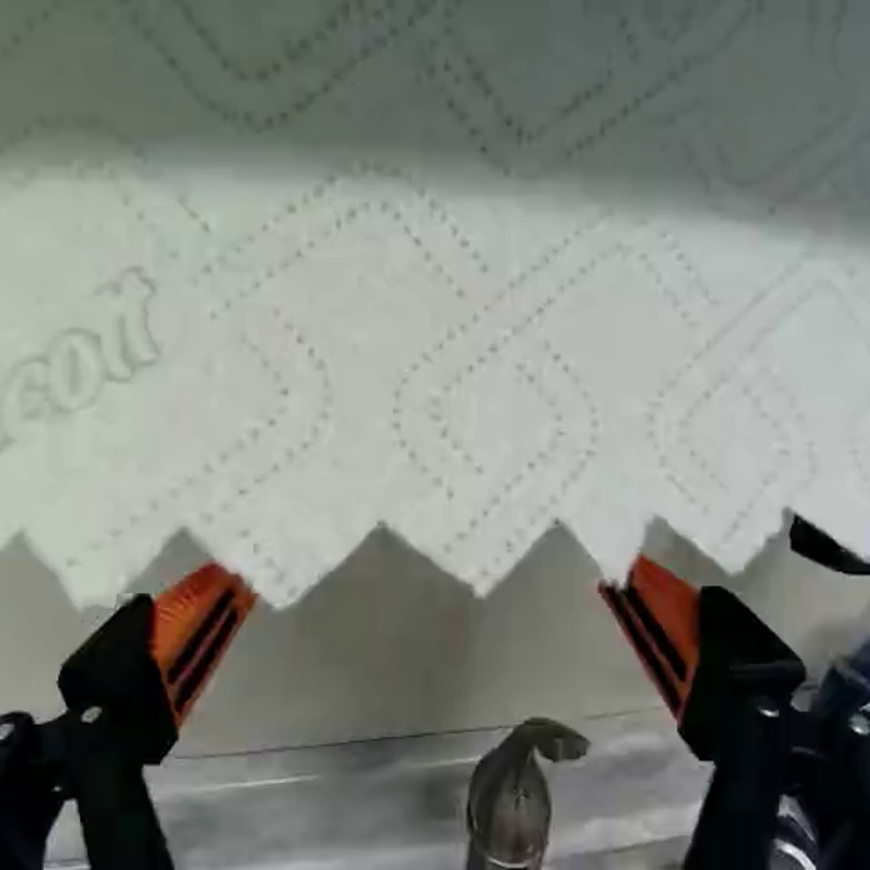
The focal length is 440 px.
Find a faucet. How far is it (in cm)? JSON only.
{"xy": [510, 807], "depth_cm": 23.5}
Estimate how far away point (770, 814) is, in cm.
8.2
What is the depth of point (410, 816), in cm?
35.8
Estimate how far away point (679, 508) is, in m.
0.069
